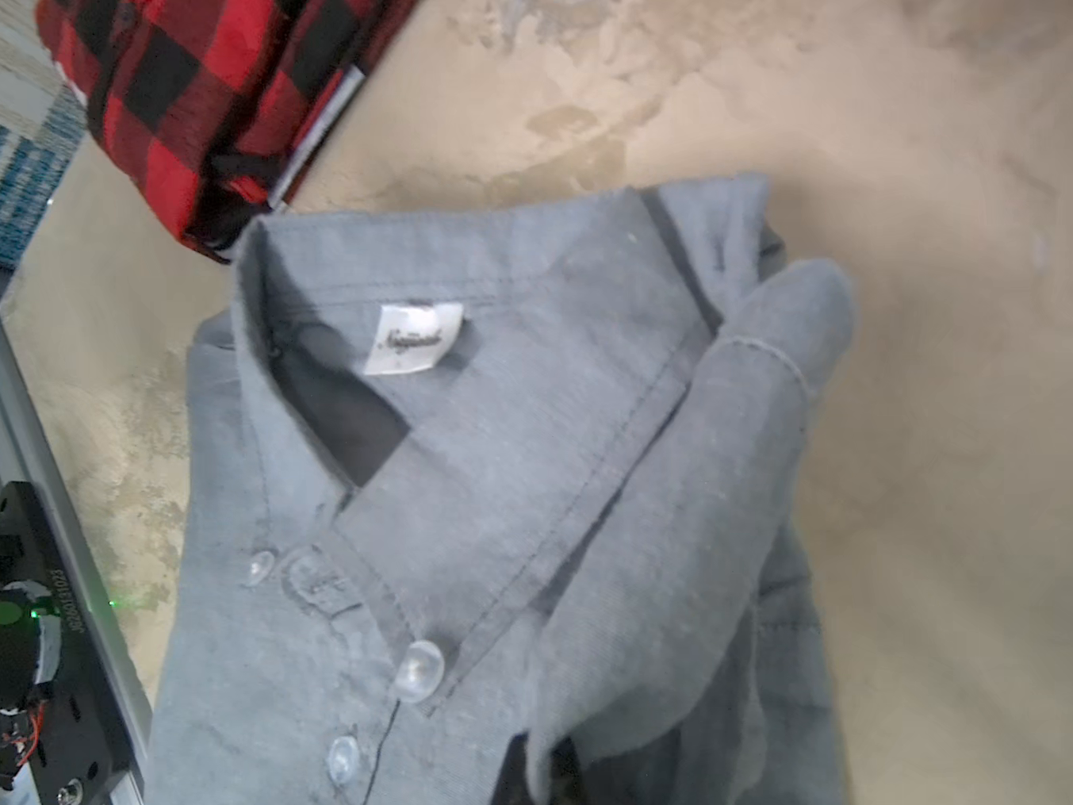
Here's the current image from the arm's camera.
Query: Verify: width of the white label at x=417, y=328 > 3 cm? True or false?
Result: False.
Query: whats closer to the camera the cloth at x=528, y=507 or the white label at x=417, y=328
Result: The cloth.
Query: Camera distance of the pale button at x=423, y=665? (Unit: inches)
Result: 5.1 in.
